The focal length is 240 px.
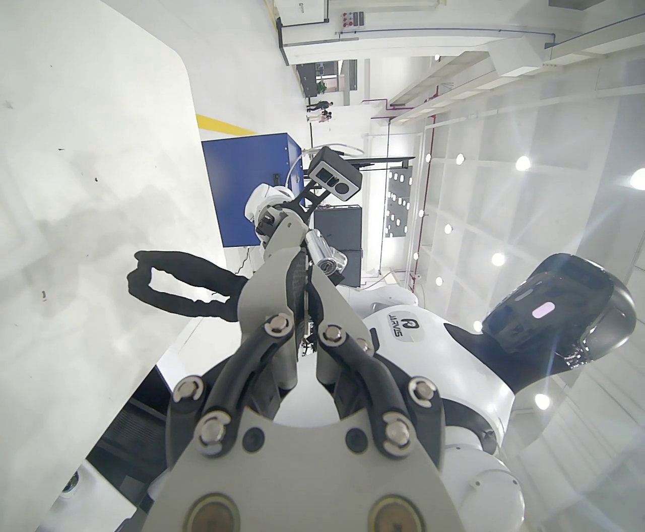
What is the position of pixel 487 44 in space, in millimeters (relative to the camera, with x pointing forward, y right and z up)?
(3884, 3195, 4030)

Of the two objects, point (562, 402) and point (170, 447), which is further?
point (562, 402)

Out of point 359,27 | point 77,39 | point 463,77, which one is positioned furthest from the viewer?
point 463,77

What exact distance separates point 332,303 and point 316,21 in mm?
6460

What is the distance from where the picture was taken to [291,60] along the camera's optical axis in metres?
5.112

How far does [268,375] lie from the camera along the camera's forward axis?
8.4 cm

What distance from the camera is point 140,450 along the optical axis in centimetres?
66.2

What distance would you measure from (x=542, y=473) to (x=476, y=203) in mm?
4839

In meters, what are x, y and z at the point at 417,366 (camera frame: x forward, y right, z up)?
(0.397, 0.183, -0.162)

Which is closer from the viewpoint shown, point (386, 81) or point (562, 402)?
point (562, 402)

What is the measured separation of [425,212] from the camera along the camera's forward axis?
6.745 meters

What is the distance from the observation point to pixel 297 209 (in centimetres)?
36.7

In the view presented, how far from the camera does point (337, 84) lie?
6.435 metres

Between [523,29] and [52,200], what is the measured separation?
648.5 cm

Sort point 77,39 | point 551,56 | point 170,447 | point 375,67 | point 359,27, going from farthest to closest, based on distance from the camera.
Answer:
point 375,67, point 359,27, point 551,56, point 77,39, point 170,447

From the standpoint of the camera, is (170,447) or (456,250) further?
(456,250)

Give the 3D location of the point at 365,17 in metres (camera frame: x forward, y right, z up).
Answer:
(4.052, 1.036, 4.565)

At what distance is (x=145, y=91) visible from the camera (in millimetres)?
433

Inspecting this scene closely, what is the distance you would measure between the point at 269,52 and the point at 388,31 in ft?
7.103

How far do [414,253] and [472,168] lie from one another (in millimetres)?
2763

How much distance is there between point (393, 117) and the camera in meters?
6.942

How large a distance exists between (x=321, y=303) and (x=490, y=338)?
511 mm

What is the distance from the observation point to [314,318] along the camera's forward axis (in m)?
0.113
